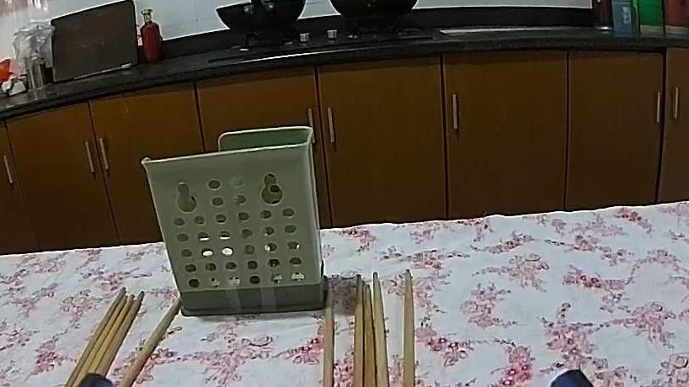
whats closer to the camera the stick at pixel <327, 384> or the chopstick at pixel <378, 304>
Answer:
The nearer one is the stick.
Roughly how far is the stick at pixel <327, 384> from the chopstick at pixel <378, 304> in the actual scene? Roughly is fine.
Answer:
Roughly 11 cm.
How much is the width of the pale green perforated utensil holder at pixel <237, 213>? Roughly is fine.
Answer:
About 13 cm across.
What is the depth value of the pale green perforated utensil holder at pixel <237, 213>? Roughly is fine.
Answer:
Approximately 40 cm.
